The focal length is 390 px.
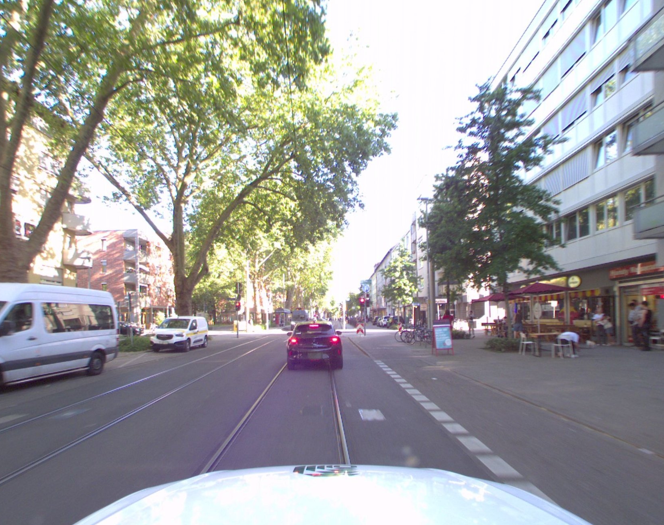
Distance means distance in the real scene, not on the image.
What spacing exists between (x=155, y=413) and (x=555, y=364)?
10667 mm

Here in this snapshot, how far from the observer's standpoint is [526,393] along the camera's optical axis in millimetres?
7382

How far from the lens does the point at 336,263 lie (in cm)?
7718

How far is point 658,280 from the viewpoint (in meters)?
15.3

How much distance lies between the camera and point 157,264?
5768cm

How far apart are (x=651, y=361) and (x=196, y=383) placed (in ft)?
40.7

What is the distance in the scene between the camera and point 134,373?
36.7 feet

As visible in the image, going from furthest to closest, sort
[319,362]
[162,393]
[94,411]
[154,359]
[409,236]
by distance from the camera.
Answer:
1. [409,236]
2. [154,359]
3. [319,362]
4. [162,393]
5. [94,411]

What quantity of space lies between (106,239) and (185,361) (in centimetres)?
4564

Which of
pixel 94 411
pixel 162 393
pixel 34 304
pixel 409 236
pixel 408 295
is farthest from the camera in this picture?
pixel 409 236

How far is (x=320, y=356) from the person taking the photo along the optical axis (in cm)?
1084

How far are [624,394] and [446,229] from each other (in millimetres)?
10162

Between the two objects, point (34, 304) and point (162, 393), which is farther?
point (34, 304)

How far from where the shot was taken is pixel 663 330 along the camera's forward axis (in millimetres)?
14885

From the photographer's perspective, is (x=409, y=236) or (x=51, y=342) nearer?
(x=51, y=342)

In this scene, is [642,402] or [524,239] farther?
[524,239]

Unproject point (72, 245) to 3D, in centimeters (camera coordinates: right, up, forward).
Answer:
(-2068, 126, 3066)

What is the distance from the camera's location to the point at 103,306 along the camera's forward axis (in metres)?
12.1

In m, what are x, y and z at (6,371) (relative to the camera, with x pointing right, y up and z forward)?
(-7.26, -2.38, 8.17)

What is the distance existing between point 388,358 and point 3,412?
1117 centimetres

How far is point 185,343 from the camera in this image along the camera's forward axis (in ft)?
61.5

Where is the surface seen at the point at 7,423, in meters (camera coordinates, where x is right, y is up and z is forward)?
(-5.09, -2.48, 5.63)

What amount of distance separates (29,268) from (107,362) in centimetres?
433
